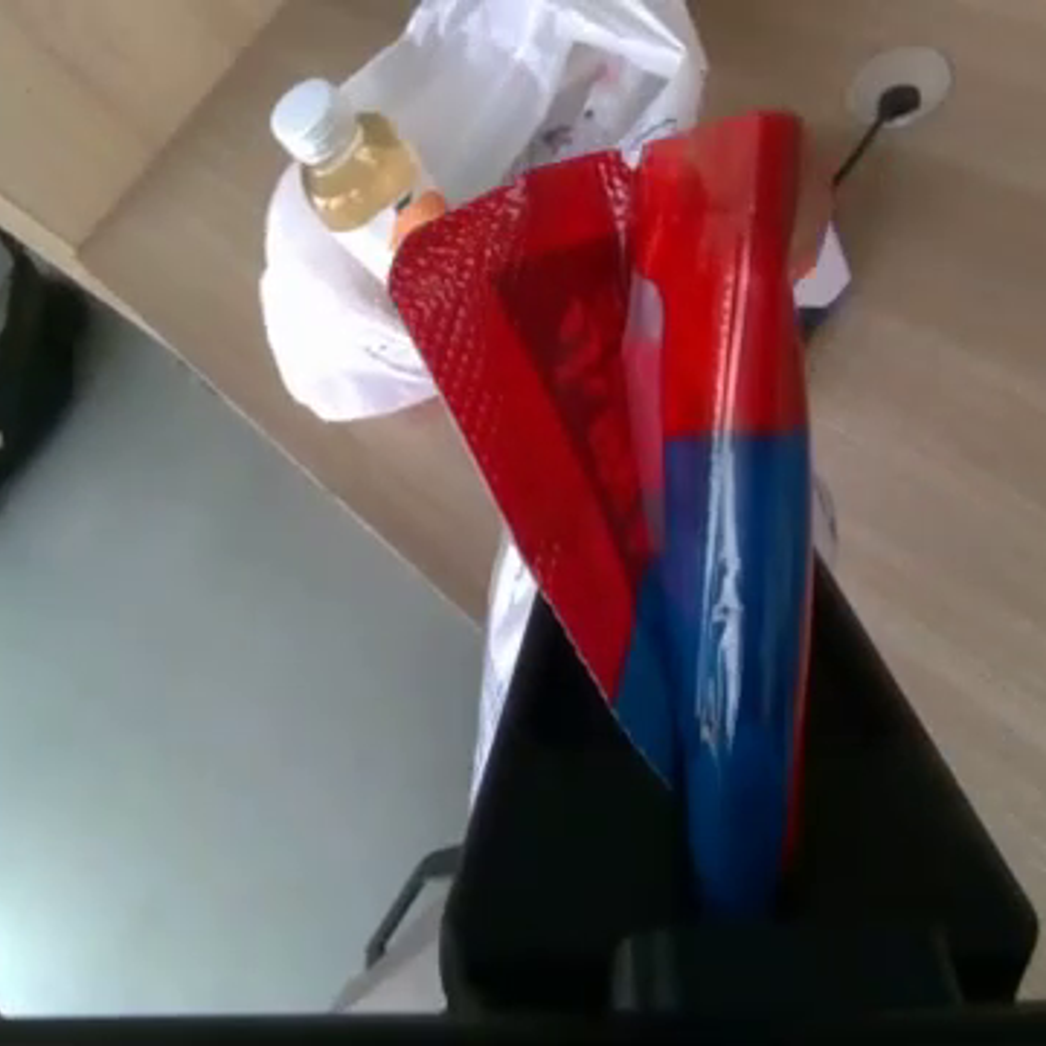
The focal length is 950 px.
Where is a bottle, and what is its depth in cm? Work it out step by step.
Position in the image: (367, 190)
Endpoints: (314, 207), (394, 127)
Size in the image = √((394 − 314)² + (207 − 127)²) = 113 px
Physical size ≈ 6.0 cm
Distance from the camera = focal length × physical size ÷ size in the image = 950 × 6.0 ÷ 113 = 50.4 cm
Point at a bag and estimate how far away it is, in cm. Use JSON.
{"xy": [515, 85], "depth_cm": 63.2}
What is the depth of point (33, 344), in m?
1.823
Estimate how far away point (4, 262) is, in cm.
181.5
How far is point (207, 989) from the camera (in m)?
1.305
